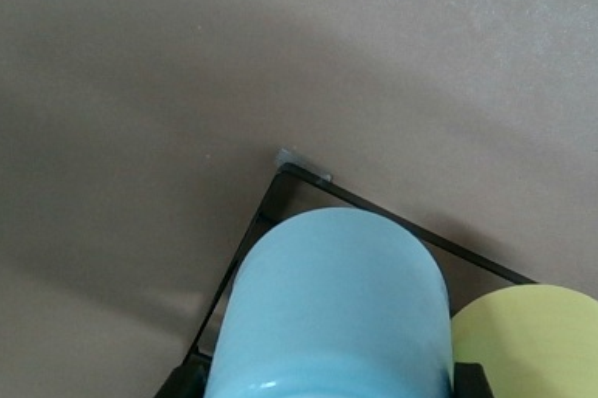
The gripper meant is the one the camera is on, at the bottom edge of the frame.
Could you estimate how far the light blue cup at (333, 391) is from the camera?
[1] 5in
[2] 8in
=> 1
